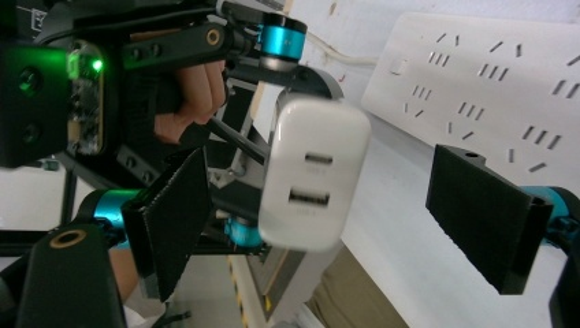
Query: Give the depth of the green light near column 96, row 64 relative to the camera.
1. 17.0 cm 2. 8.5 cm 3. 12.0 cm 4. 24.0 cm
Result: 3
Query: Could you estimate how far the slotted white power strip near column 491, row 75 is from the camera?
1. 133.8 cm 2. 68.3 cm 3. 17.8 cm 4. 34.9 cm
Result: 3
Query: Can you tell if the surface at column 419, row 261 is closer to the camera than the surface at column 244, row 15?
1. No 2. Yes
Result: 1
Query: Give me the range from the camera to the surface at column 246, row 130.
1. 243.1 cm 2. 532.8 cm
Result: 1
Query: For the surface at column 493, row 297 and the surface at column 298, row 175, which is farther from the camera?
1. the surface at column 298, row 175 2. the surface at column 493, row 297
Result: 2
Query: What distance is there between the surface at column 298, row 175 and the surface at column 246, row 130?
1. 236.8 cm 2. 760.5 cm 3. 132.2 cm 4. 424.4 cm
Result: 1
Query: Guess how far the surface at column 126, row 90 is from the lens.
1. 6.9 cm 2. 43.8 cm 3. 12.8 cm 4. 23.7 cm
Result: 3
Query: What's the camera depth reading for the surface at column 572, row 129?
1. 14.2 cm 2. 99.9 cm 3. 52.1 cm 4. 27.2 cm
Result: 1
